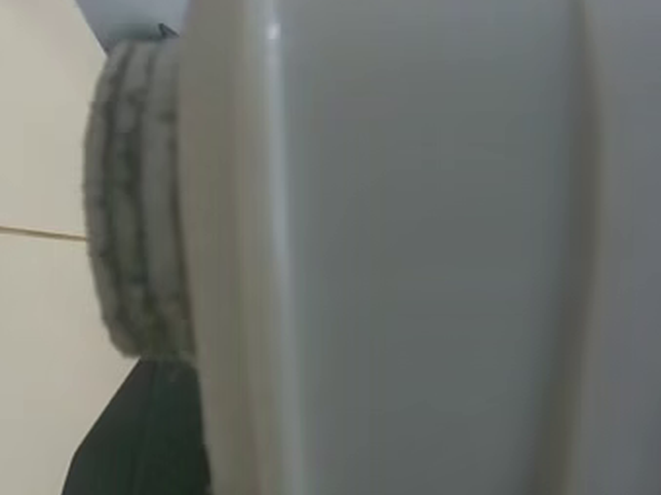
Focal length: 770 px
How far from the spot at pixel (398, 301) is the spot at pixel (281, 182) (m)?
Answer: 0.011 m.
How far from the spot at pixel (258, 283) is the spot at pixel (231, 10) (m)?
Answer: 0.019 m.
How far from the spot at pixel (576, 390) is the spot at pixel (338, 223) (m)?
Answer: 0.020 m.
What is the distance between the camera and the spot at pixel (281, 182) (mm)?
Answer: 51 mm.
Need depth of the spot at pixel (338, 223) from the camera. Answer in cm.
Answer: 5.2 cm.
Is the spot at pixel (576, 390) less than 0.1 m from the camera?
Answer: Yes.
